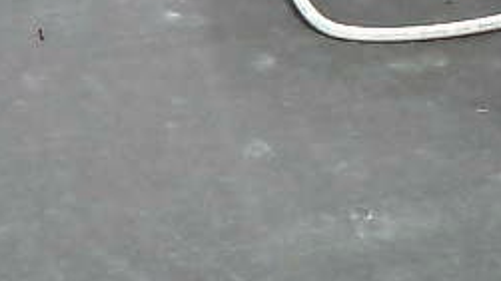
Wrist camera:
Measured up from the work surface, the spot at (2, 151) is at 0 mm.
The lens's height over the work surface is 215 mm.
